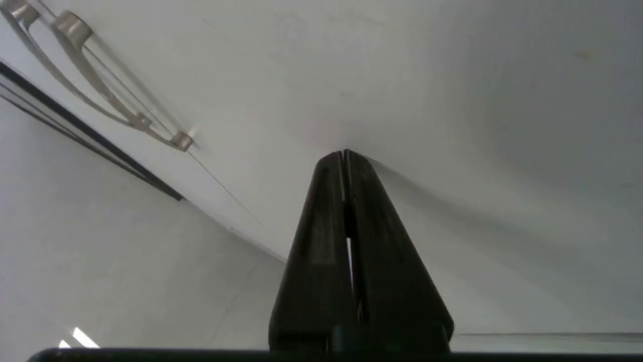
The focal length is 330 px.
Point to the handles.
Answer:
[95,74]

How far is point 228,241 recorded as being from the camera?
0.852 m
